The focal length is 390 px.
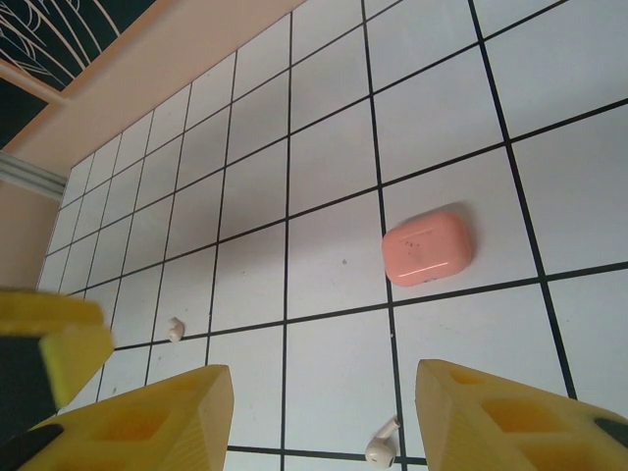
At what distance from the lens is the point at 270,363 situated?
1.090 feet

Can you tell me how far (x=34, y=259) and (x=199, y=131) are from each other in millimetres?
520

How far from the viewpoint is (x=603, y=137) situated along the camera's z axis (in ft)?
0.771

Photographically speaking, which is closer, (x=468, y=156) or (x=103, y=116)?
(x=468, y=156)

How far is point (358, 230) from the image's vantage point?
322 mm

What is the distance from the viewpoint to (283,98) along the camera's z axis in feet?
1.462

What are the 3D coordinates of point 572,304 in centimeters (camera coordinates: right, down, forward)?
(14.7, 3.7, 21.7)

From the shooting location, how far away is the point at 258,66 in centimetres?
49.9

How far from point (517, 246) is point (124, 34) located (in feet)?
1.842

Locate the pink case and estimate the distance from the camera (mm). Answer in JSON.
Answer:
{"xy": [427, 246], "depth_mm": 259}

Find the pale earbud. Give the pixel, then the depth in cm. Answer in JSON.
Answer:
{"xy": [381, 443], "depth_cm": 25.3}

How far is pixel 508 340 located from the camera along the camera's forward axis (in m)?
0.230

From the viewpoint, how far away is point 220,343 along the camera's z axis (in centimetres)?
37.6

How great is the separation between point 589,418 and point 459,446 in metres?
0.021

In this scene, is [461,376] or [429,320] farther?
[429,320]

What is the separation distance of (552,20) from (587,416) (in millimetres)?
315

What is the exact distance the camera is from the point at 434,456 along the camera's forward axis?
0.079 m

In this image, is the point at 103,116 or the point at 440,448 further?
the point at 103,116

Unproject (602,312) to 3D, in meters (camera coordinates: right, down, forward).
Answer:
(0.157, 0.039, 0.208)
